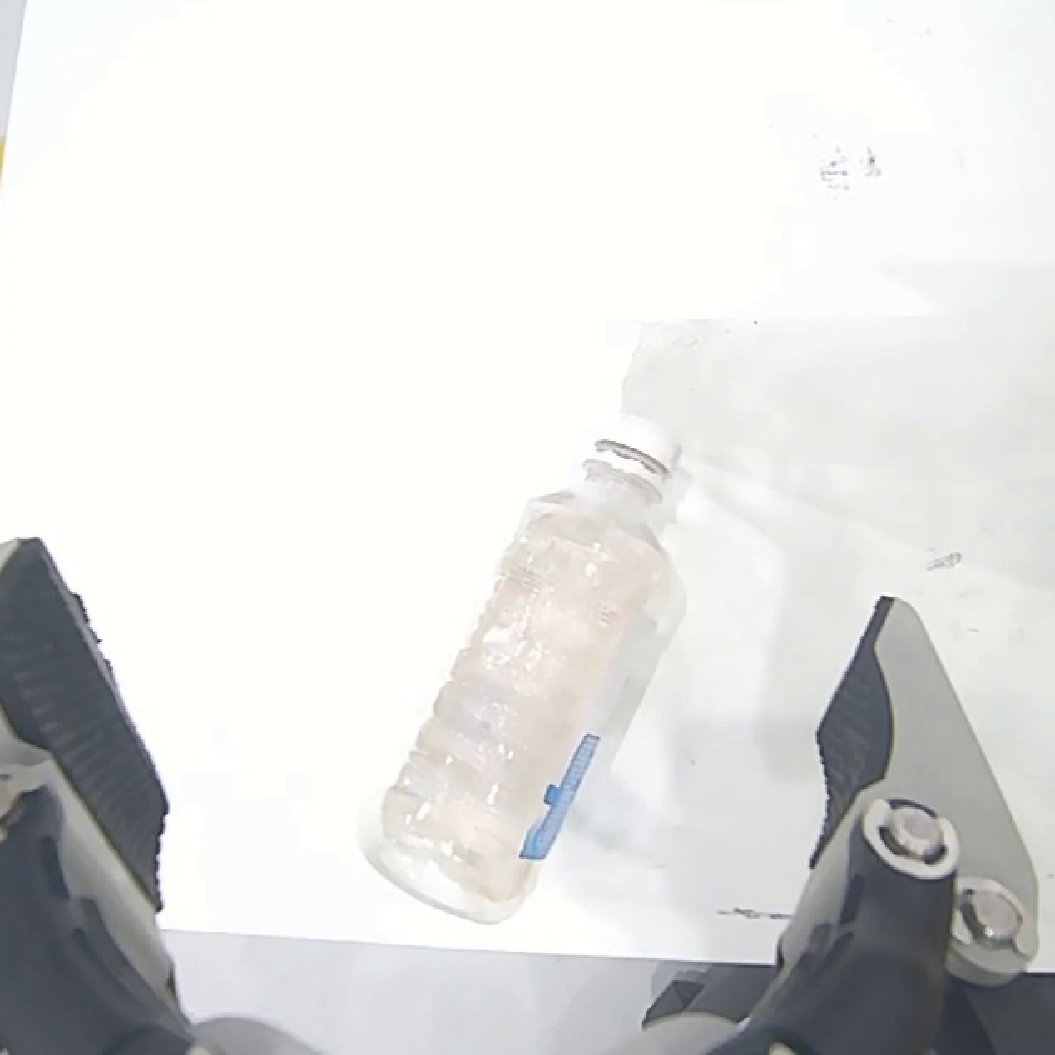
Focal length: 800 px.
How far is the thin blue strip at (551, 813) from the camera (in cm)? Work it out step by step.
True size ≈ 4.6 cm
Edges: (530, 861), (588, 734)
Apparent size = √((588 − 530)² + (861 − 734)²) = 140 px
Distance = focal length × true size ÷ apparent size = 800 × 4.6 ÷ 140 = 26.3 cm
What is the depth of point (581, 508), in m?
0.273
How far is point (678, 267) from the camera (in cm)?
33.3
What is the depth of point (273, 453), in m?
0.356
